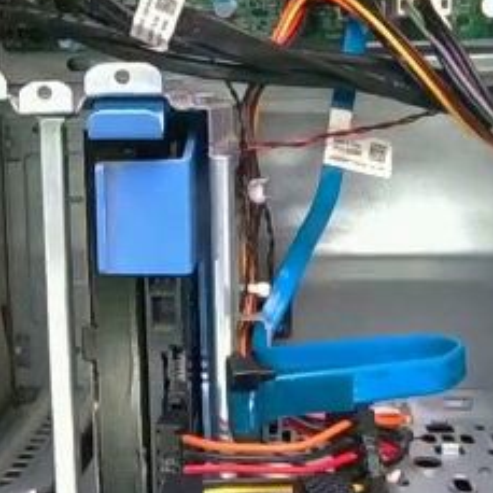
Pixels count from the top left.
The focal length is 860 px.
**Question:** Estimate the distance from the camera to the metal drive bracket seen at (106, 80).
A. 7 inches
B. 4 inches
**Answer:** A.

